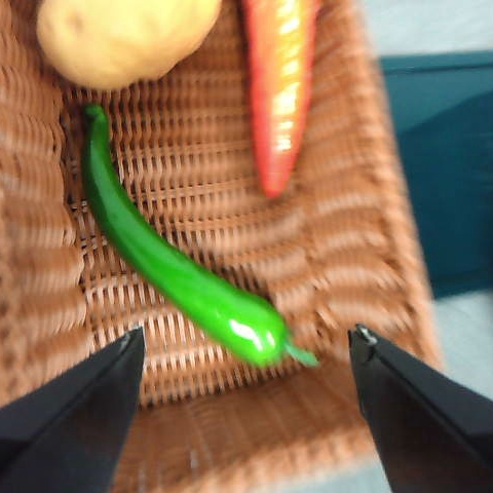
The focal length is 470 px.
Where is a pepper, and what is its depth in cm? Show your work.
Position in the image: (175, 273)
Opposite edges: (83, 150), (268, 364)
Size in the image = √((268 − 83)² + (364 − 150)²) = 283 px
Real size ≈ 14.4 cm
Distance = focal length × real size ÷ size in the image = 470 × 14.4 ÷ 283 = 23.9 cm
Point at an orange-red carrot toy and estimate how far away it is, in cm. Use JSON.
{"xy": [278, 76], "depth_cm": 24.9}
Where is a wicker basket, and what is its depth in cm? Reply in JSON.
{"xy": [366, 248], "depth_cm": 24.8}
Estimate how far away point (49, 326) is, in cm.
20.9
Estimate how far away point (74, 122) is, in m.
0.26
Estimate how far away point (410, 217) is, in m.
0.31
